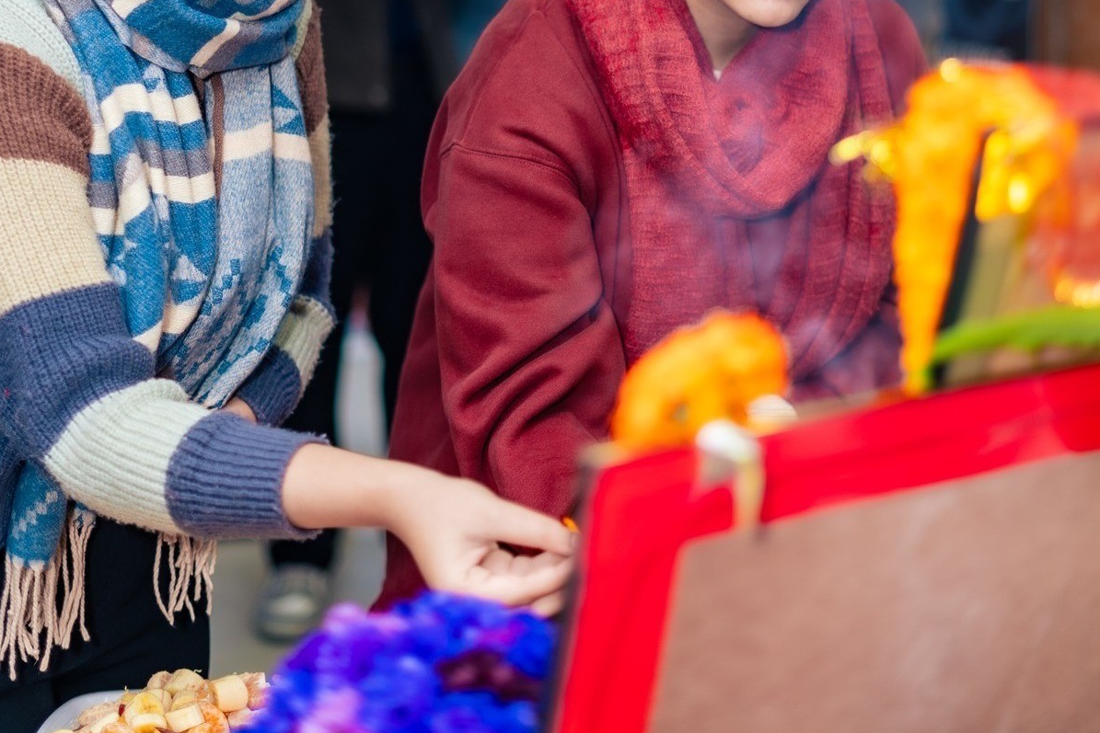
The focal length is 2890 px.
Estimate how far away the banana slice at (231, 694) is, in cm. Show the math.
Edge pixels: (225, 675), (236, 711)
Actual span: about 2.6 cm
Span in pixels = sqrt((236 - 225)^2 + (711 - 675)^2) = 38 px
Depth = focal length * actual span / span in pixels = 2890 * 2.6 / 38 = 197.7 cm
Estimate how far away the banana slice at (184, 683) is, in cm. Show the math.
Edge pixels: (162, 688), (203, 677)
Actual span: about 3.0 cm
Span in pixels = sqrt((203 - 162)^2 + (688 - 677)^2) = 42 px
Depth = focal length * actual span / span in pixels = 2890 * 3.0 / 42 = 206.4 cm
